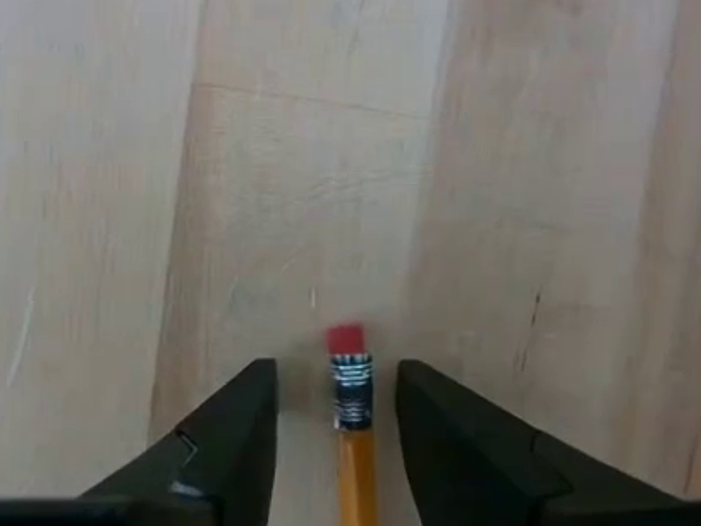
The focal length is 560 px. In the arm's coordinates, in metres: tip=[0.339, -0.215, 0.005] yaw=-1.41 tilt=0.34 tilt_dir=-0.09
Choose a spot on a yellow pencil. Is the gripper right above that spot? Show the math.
Yellow pencil: at (354, 471)
Where the gripper would land: (338, 382)
Offset right in the image ≈ 0.002 m
Offset up in the image ≈ -0.018 m
Image right, in the arm's axes = (cos(yaw), sin(yaw)) = (cos(-1.41), sin(-1.41)) = (0.160, -0.987)
Image up, in the arm's axes = (-sin(yaw), cos(yaw)) = (0.987, 0.160)
Move = offset right × image right + offset up × image up = 0.002 × (0.160, -0.987) + (-0.018) × (0.987, 0.160) = (-0.017, -0.005) m
Target = tip + move = (0.339, -0.215) + (-0.017, -0.005) = (0.322, -0.220) m
Length of the move = √((-0.017)² + (-0.005)²) = 0.018 m
Lined up (within 0.02 m)? 0.018 < 0.02, so yes
